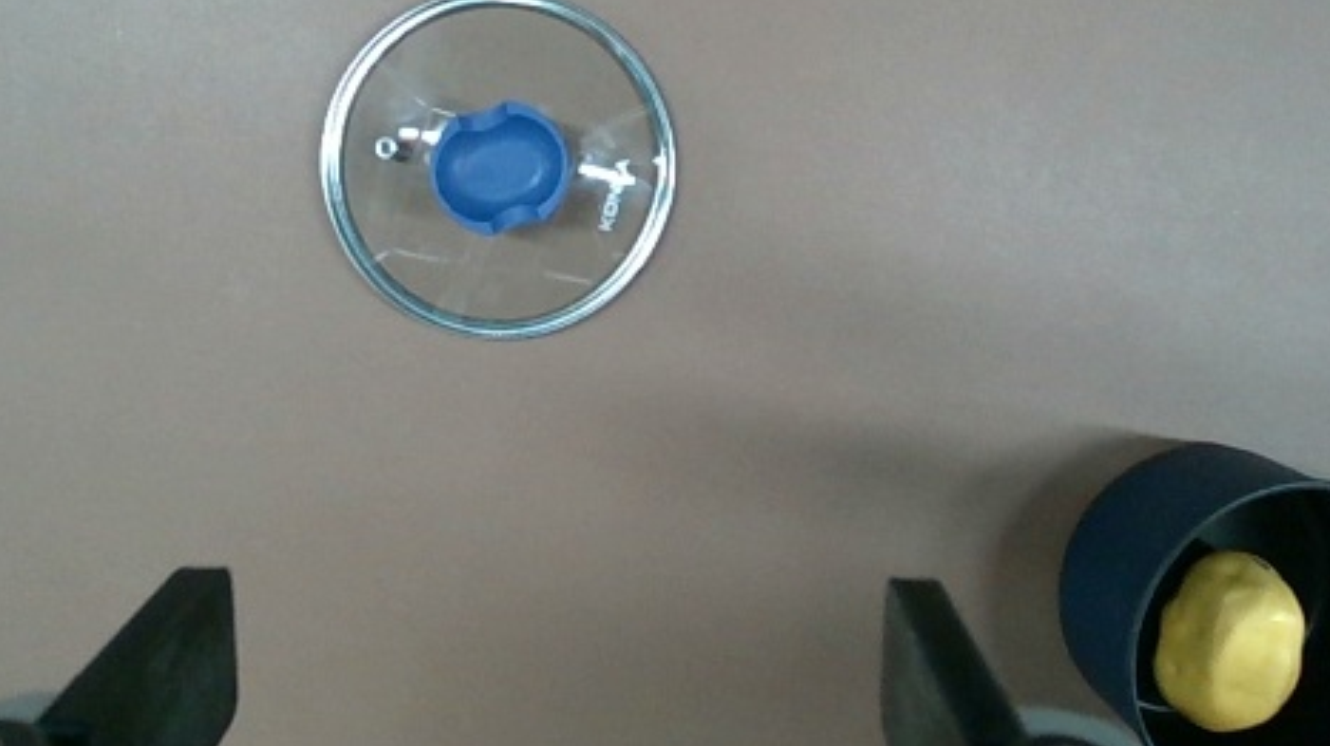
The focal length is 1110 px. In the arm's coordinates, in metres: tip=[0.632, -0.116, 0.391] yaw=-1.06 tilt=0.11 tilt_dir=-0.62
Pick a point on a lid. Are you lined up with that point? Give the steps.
Lid: at (562, 277)
Going straight down, the gripper lands at: (534, 315)
Error right in the picture: about 0.015 m
Error up in the picture: about 0.019 m
Picture right, in the arm's axes = (cos(yaw), sin(yaw)) = (cos(-1.06), sin(-1.06)) = (0.489, -0.872)
Picture up, in the arm's axes = (-sin(yaw), cos(yaw)) = (0.872, 0.489)
Move = error right * picture right + error up * picture up = 0.015 * (0.489, -0.872) + 0.019 * (0.872, 0.489) = (0.024, -0.004) m
New position = tip + move = (0.632, -0.116) + (0.024, -0.004) = (0.656, -0.120) m
Length of the move = sqrt(0.024^2 + (-0.004)^2) = 0.024 m
Lined up (within 0.02 m)? 0.024 >= 0.02, so no
